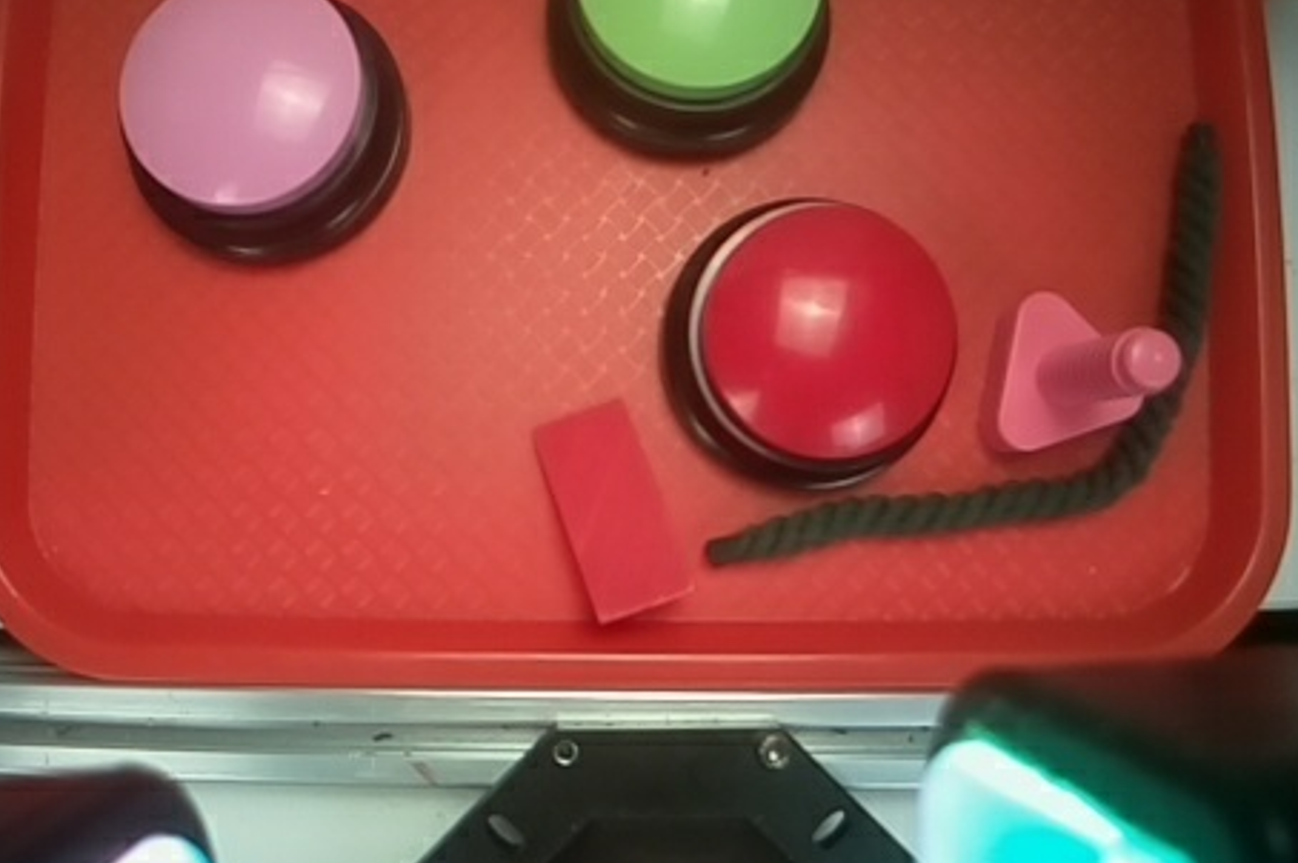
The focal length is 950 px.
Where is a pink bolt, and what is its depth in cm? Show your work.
Pixel: (1082, 372)
Opposite edges: (1000, 361), (1138, 408)
Size in pixels = √((1138 − 1000)² + (408 − 361)²) = 146 px
True size ≈ 4.2 cm
Depth = focal length × true size / size in pixels = 950 × 4.2 / 146 = 27.3 cm
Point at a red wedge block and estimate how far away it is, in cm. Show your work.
Pixel: (610, 510)
Opposite edges: (573, 411), (648, 609)
Size in pixels = √((648 − 573)² + (609 − 411)²) = 212 px
True size ≈ 6.3 cm
Depth = focal length × true size / size in pixels = 950 × 6.3 / 212 = 28.2 cm
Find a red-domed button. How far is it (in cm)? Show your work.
Pixel: (824, 330)
Opposite edges: (718, 259), (929, 411)
Size in pixels = √((929 − 718)² + (411 − 259)²) = 260 px
True size ≈ 7.3 cm
Depth = focal length × true size / size in pixels = 950 × 7.3 / 260 = 26.7 cm
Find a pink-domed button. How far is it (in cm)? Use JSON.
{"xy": [247, 87], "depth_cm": 25.5}
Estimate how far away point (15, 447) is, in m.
0.281
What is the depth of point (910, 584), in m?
0.289
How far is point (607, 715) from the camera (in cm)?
28.3
